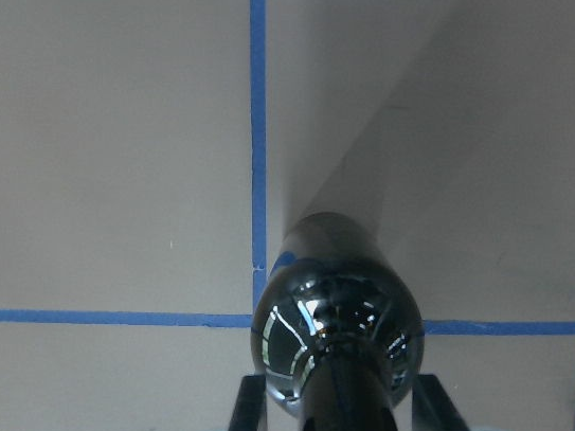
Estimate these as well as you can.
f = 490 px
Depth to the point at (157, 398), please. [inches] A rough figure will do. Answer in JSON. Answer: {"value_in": 15}
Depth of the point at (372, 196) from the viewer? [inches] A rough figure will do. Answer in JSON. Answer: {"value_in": 13}
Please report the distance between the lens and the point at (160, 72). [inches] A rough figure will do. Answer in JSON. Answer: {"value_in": 13}
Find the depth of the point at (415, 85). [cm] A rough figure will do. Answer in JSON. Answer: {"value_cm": 33}
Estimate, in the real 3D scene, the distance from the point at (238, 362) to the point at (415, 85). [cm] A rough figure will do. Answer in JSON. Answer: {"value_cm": 23}
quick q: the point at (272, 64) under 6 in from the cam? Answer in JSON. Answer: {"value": false}
